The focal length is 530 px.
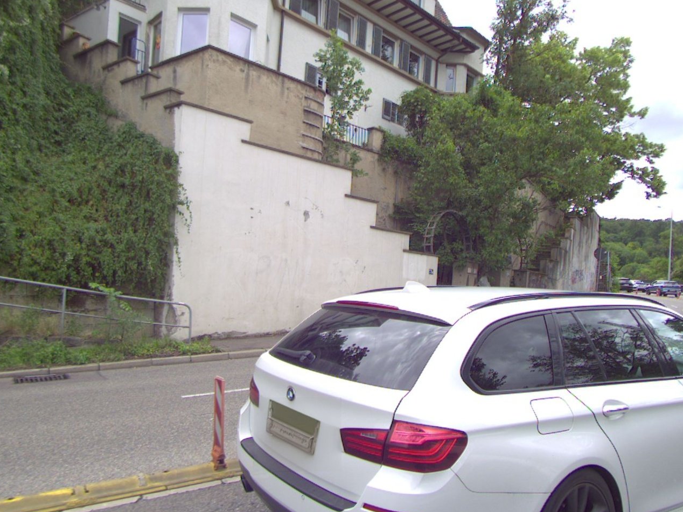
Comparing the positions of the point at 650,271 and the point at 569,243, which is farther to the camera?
the point at 650,271

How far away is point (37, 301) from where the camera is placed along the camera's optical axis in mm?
9483

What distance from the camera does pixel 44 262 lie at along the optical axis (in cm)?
1056

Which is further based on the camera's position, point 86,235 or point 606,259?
point 606,259

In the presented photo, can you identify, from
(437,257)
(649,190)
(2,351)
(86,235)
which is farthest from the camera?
(649,190)

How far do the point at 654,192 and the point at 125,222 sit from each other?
1152 inches

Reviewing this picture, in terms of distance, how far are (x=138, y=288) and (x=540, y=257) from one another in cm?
1835

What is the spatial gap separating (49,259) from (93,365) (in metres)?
2.78

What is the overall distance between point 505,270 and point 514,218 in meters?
3.02

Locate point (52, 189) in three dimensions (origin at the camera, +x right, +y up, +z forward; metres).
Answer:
(-6.25, 1.37, 11.15)

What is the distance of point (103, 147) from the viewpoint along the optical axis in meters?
12.7

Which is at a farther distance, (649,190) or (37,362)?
(649,190)

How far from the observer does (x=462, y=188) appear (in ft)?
64.0

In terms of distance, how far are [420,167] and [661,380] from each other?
16194 millimetres

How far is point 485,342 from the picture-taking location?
239 centimetres

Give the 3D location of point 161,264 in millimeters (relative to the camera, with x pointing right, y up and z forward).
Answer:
(-4008, -170, 11564)

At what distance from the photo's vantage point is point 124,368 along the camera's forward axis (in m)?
9.04

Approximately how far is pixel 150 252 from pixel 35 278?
7.42ft

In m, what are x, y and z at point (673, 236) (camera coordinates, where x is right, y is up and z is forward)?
(47.70, 2.66, 79.70)

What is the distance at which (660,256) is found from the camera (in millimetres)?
80119

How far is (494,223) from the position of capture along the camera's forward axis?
18335 millimetres

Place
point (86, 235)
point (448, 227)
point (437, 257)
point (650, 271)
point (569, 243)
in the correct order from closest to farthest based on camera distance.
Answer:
point (86, 235), point (437, 257), point (448, 227), point (569, 243), point (650, 271)

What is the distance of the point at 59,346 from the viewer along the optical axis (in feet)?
30.1
